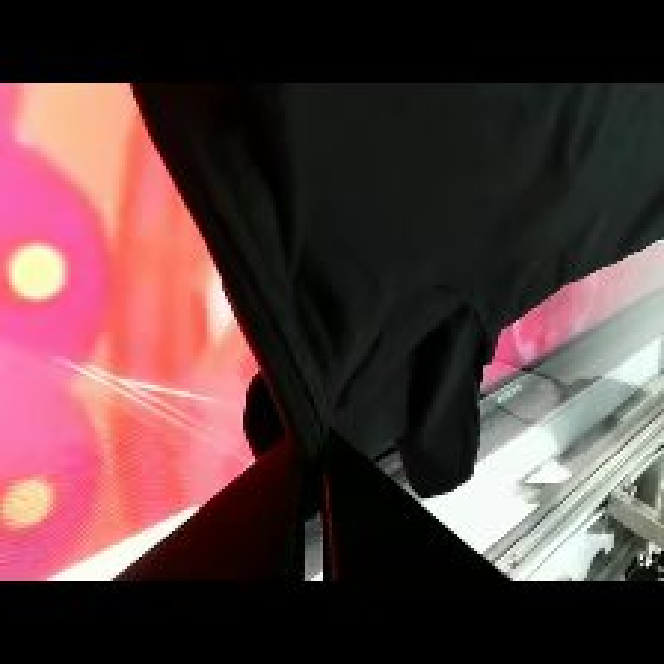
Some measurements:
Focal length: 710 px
Prompt: Next: pixel (x=576, y=374) or pixel (x=143, y=339), which is closer to the camera?
Response: pixel (x=143, y=339)

Prompt: From where this photo was taken, how far away is pixel (x=167, y=413)? Roughly is fine.
Response: approximately 11 inches

Prompt: How far off is pixel (x=54, y=555) from pixel (x=576, y=374)? Roughly is fine.
Response: approximately 16 inches

